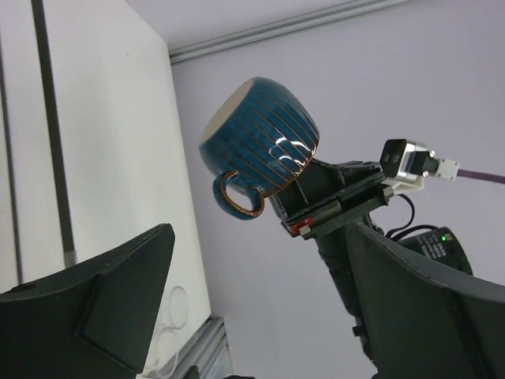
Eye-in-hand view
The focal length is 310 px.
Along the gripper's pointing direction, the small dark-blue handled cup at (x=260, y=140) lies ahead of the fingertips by 7 centimetres.
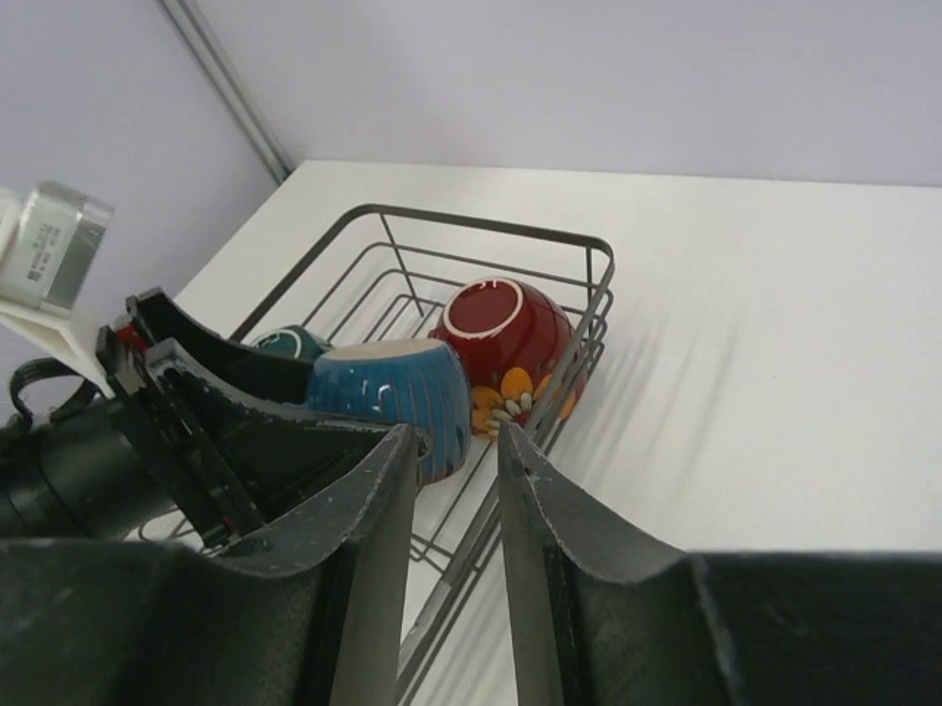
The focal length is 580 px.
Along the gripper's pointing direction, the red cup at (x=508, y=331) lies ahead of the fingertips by 17 centimetres.
